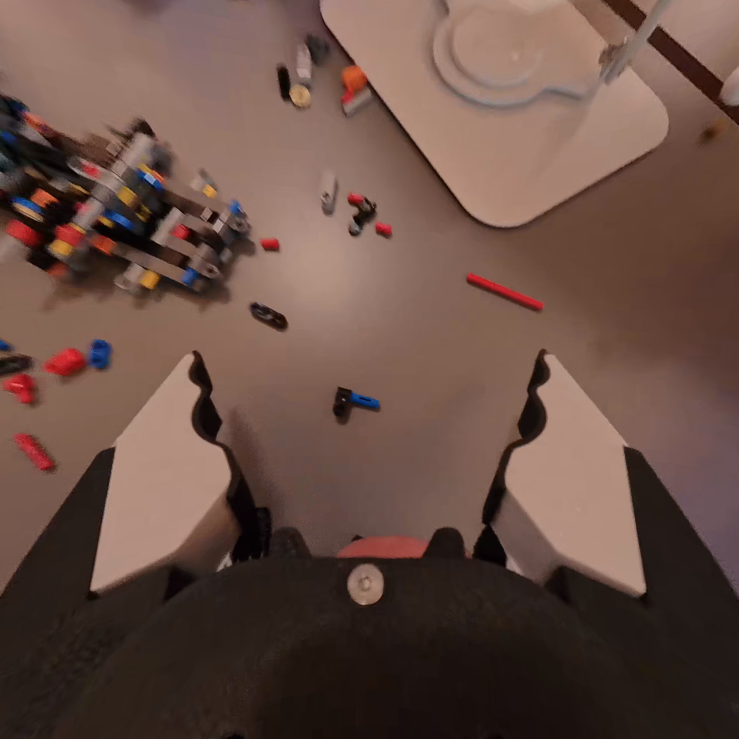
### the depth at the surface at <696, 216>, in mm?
205 millimetres

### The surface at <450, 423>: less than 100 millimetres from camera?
No

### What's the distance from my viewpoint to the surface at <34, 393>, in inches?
6.5 inches

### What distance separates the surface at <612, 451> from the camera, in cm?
7.8 centimetres

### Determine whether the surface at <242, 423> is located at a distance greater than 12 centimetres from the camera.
Yes

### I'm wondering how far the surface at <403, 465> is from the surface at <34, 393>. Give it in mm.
202 millimetres

